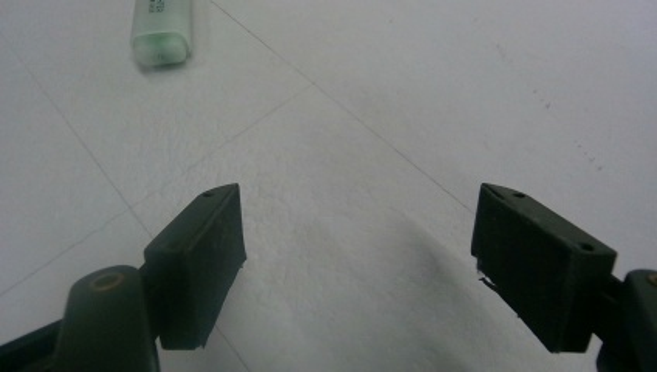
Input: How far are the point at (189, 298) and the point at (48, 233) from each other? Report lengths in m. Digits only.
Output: 0.092
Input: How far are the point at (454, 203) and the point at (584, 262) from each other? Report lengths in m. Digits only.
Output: 0.069
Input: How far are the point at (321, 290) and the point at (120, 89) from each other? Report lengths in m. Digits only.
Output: 0.128
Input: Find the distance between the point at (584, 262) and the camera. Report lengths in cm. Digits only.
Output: 6.3
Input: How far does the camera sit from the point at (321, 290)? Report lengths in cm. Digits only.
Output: 11.5
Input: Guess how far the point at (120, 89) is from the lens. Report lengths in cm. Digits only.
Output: 15.3
